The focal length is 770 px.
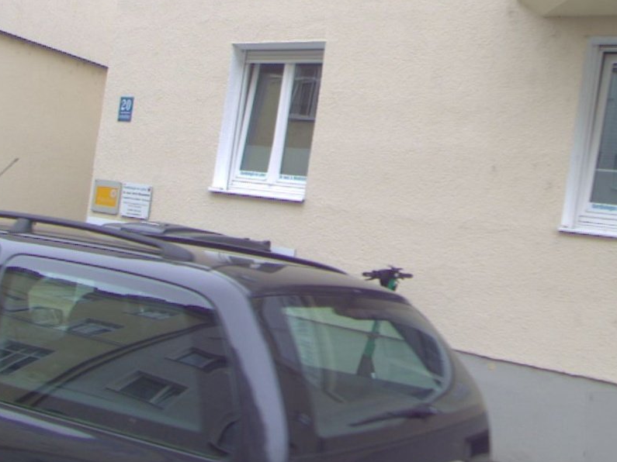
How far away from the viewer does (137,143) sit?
26.4 ft

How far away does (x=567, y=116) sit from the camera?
5380 mm

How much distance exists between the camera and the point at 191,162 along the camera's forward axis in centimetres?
756

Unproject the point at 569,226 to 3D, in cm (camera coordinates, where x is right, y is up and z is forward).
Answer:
(188, 3, 538)

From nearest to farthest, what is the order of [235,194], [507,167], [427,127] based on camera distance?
[507,167] < [427,127] < [235,194]

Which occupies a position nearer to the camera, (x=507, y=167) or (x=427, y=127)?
(x=507, y=167)

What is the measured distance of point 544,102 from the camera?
5.49m

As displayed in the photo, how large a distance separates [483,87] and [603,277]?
5.46 feet

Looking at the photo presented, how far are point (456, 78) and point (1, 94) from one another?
964 centimetres

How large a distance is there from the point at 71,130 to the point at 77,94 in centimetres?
63

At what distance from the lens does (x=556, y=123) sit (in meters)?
5.43

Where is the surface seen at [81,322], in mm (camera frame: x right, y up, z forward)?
(-986, -388, 3471)

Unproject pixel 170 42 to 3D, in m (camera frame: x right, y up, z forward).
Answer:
(-1.36, 1.82, 7.91)

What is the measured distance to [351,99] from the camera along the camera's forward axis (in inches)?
257

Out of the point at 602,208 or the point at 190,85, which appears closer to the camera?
the point at 602,208

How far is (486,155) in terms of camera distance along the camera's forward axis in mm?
5717

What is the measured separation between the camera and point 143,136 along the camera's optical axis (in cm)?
800

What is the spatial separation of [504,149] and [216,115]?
2.96 m

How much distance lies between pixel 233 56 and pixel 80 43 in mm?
14120

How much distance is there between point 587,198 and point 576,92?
2.45 feet

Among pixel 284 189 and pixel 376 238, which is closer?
pixel 376 238

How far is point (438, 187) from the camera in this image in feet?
19.5

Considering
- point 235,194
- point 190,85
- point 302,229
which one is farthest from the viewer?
point 190,85
